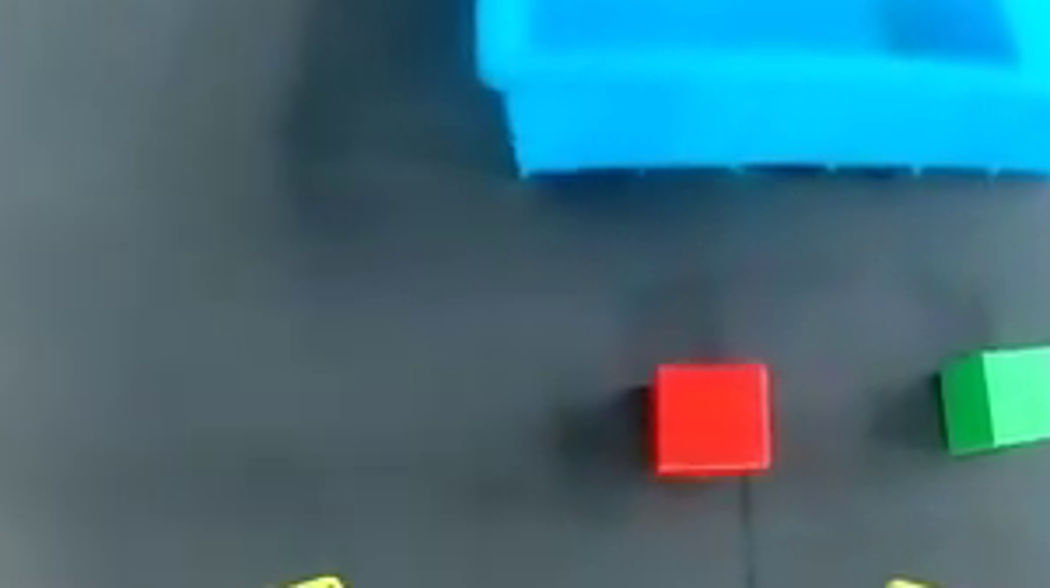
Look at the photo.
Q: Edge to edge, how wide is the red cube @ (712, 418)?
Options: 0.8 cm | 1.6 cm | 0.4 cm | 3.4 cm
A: 3.4 cm
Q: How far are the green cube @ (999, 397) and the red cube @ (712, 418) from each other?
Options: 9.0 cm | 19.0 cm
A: 9.0 cm
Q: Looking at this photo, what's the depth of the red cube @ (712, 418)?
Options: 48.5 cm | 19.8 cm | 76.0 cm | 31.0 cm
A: 19.8 cm
